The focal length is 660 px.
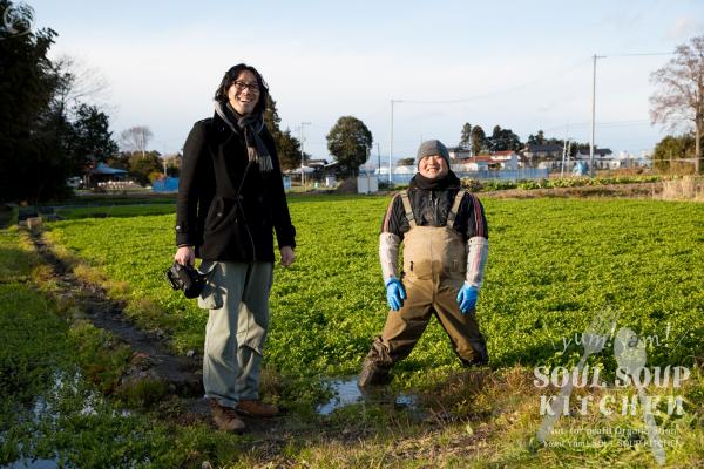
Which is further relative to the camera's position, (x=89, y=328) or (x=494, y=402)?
(x=89, y=328)

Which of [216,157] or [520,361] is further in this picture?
[520,361]

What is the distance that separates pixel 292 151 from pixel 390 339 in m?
69.7

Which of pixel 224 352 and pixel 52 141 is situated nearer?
pixel 224 352

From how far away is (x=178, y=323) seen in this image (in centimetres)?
720

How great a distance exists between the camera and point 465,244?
4.87 m

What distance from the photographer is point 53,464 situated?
373cm

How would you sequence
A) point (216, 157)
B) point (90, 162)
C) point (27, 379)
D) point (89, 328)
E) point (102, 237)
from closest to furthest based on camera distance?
point (216, 157) < point (27, 379) < point (89, 328) < point (102, 237) < point (90, 162)

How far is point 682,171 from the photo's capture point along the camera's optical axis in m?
47.7

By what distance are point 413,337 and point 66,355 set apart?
3.24 meters

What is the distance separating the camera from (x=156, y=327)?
720cm

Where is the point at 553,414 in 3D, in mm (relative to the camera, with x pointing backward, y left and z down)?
(-3674, -1128, 1009)

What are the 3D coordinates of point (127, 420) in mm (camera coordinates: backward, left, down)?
(-4250, 1457, 1206)

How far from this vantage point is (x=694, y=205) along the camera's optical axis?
2036cm

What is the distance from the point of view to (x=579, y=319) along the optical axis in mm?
6598

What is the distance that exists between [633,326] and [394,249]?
273cm

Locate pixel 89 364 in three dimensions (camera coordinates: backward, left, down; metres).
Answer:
(-5.68, 2.27, 1.12)

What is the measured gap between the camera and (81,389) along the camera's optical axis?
5.00 metres

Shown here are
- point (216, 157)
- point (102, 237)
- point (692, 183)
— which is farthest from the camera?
point (692, 183)

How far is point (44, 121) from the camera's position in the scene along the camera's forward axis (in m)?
41.4

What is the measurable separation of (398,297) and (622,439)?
6.57 feet

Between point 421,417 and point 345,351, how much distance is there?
170 centimetres

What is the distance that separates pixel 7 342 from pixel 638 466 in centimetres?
571
